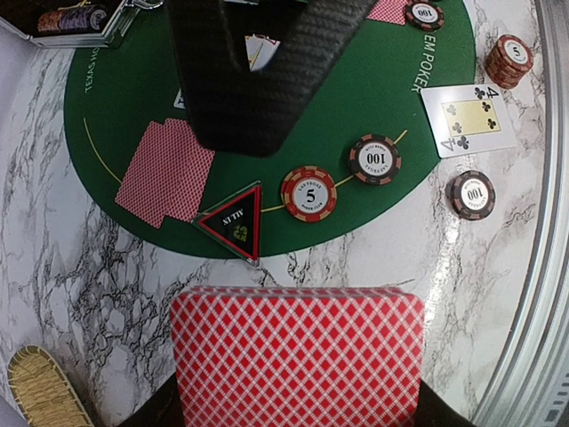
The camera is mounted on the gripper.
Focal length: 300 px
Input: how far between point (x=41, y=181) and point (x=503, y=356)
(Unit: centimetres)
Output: About 54.5cm, straight-line.
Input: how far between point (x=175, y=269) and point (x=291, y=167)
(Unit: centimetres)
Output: About 13.5cm, straight-line.
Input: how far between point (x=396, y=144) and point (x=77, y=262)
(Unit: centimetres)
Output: About 34.1cm, straight-line.
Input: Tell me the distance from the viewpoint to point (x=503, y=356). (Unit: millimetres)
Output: Roughly 206mm from the viewpoint.
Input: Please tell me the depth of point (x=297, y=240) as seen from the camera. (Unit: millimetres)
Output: The depth is 237mm.
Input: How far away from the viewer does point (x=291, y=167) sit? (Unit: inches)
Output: Estimated at 9.5in.
